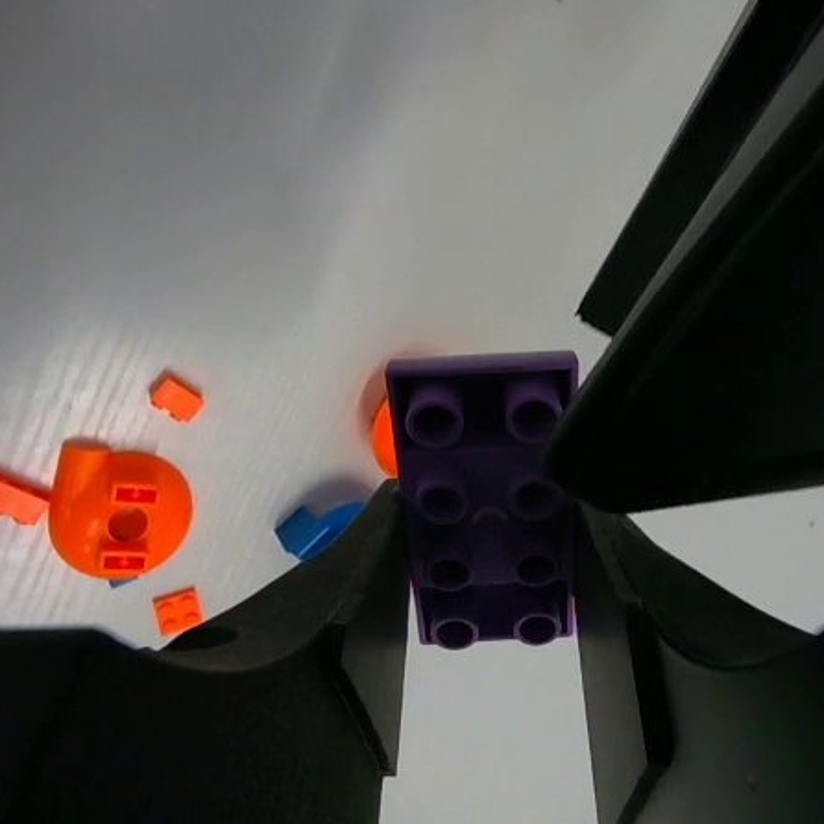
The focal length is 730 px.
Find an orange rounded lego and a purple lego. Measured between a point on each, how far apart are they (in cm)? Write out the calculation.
Orange rounded lego: pixel (121, 505), depth ≈ 25.0 cm
Purple lego: pixel (475, 418), depth ≈ 12.0 cm
Offset across the image ≈ 13.3 cm
Depth offset = 25.0 - 12.0 = 13.0 cm
Total distance = √(offset across the image² + depth offset²) = √(13.3² + 13.0²) = 18.6 cm
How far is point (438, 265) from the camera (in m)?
0.302
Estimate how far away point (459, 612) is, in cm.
13.8
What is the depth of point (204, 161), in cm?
24.7
